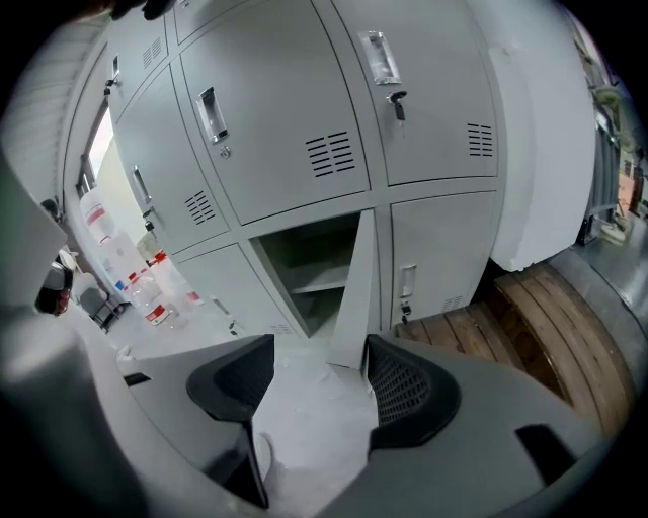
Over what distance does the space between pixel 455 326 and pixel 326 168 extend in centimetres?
57.7

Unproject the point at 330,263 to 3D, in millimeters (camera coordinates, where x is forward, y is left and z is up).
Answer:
(519, -37, -14)

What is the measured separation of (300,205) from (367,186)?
122 millimetres

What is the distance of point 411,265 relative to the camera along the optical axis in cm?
32.2

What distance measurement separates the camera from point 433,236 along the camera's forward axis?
277 millimetres

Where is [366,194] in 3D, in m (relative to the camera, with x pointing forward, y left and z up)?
(0.247, -0.080, 0.112)

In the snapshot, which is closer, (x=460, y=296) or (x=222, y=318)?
(x=460, y=296)

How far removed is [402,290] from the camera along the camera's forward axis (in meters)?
0.368

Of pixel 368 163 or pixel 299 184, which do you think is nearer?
pixel 368 163

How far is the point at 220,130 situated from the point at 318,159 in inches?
7.31

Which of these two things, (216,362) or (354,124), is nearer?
(216,362)

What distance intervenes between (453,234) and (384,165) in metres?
0.215

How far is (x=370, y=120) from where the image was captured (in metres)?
0.180

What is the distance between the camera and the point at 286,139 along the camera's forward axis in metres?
0.204

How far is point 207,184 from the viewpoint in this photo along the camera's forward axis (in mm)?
247

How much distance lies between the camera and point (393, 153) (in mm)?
204

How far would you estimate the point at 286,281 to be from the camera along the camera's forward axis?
19.58 inches

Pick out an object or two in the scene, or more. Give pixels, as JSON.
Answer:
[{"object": "open locker door", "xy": [354, 293]}]
